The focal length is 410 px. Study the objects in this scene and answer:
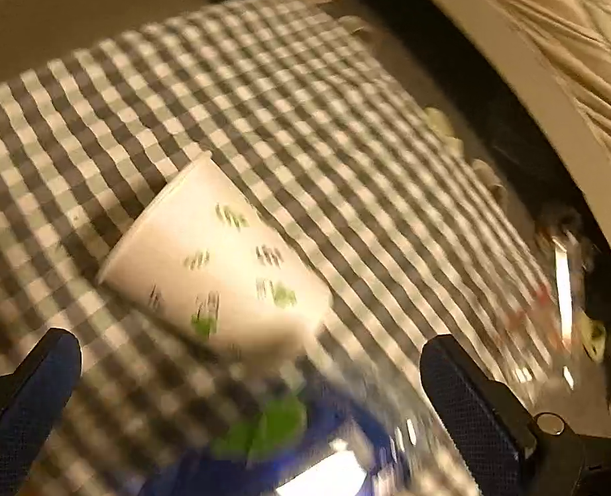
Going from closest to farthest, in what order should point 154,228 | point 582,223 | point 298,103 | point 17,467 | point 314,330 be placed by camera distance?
1. point 17,467
2. point 154,228
3. point 314,330
4. point 298,103
5. point 582,223

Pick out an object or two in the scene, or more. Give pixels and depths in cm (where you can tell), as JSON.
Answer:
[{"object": "blue bottle", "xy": [293, 481], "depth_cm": 12.3}, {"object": "clear glass", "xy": [551, 322]}, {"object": "cup", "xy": [220, 279], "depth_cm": 14.3}]

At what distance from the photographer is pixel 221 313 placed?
0.482 feet

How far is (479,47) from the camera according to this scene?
990mm

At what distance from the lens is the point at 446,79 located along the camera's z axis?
125.7cm

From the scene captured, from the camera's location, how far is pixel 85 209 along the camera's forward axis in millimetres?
182

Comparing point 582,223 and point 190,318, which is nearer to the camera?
point 190,318

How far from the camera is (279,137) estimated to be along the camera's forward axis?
9.72 inches

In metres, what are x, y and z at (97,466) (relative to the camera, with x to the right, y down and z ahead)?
(-0.089, 0.101, 0.147)

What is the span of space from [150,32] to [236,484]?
264 mm

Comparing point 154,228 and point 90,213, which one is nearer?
point 154,228

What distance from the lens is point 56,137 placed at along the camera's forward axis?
185 millimetres

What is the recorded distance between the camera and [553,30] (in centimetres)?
82.4

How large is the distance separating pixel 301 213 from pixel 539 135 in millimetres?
1216

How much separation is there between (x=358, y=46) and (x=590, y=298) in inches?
54.09

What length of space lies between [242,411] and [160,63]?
8.27 inches

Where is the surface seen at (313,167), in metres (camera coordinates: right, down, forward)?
(0.006, -0.049, 0.250)

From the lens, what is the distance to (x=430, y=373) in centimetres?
10.9
